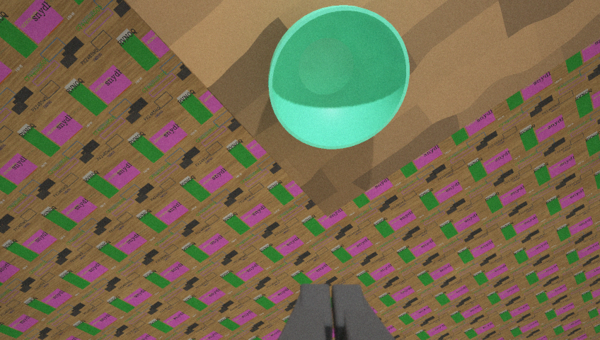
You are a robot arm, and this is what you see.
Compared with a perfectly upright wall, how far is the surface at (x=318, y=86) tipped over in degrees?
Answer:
about 90 degrees
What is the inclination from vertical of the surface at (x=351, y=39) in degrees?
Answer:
about 50 degrees
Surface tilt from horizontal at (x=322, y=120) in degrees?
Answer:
about 57 degrees
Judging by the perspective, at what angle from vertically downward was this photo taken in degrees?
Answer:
about 32 degrees
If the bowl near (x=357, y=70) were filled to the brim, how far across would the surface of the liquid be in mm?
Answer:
about 166 millimeters
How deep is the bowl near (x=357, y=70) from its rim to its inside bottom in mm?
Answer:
about 84 millimeters
